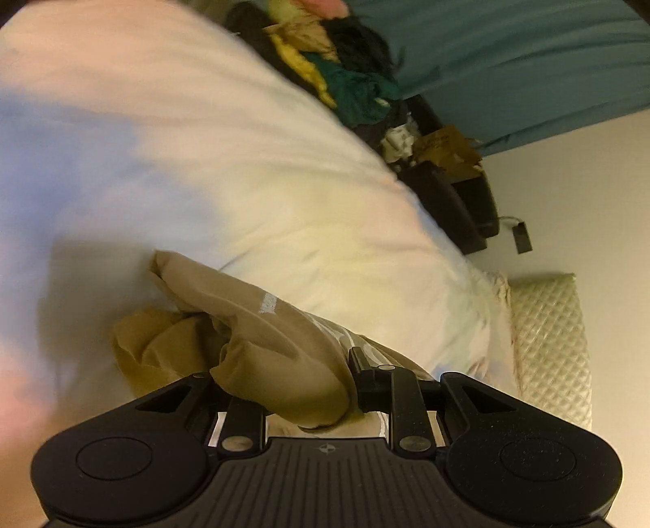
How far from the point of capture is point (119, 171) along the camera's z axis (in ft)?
0.711

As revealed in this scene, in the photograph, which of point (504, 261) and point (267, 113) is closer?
point (267, 113)

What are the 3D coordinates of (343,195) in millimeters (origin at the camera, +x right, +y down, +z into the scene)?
(24, -140, 479)

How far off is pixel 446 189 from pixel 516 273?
63.0cm

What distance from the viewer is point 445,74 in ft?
3.761

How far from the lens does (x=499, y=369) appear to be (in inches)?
36.88

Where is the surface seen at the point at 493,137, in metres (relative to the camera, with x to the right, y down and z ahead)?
(0.999, -0.877, 1.477)

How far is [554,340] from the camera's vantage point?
3.346ft

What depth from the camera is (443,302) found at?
0.693 m

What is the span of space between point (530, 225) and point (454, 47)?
98.5 cm

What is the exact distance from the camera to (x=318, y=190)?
1.421 ft

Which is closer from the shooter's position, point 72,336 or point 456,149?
point 72,336

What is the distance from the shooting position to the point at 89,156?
19.1 centimetres

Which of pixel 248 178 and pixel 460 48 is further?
pixel 460 48

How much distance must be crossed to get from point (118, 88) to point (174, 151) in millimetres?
110

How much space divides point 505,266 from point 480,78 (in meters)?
0.995

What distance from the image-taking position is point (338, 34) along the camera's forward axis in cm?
85.5

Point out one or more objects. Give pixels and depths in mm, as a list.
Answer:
- bedsheet (284,183): 384 mm
